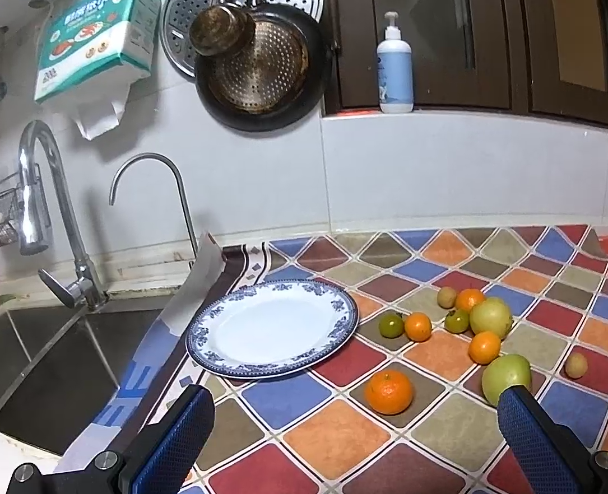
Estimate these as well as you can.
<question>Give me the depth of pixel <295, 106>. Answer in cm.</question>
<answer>52.7</answer>
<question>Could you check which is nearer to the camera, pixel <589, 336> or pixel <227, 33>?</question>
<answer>pixel <589, 336></answer>
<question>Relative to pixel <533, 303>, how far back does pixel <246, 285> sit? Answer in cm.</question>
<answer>17.1</answer>
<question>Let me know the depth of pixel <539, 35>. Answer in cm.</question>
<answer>48.6</answer>
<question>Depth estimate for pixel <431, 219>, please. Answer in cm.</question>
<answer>59.5</answer>
